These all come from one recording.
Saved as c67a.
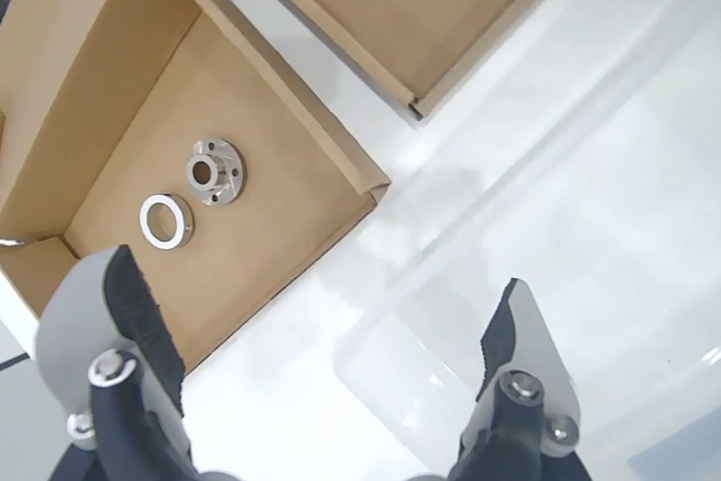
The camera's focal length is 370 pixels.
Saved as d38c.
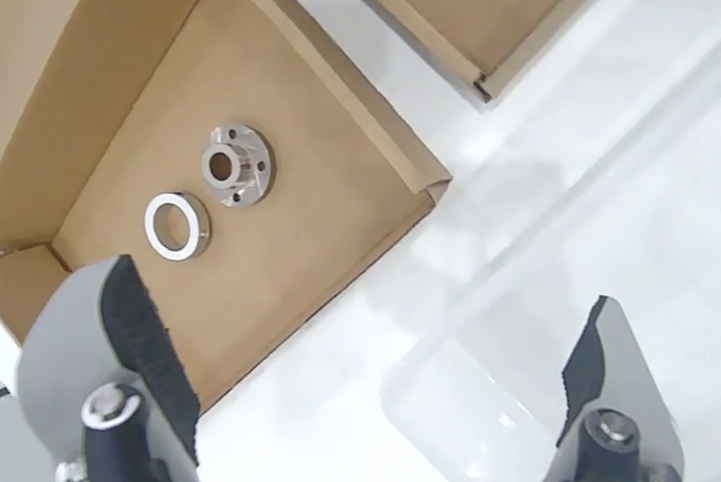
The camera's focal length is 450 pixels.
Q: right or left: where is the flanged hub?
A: Left
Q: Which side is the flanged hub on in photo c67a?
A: Left
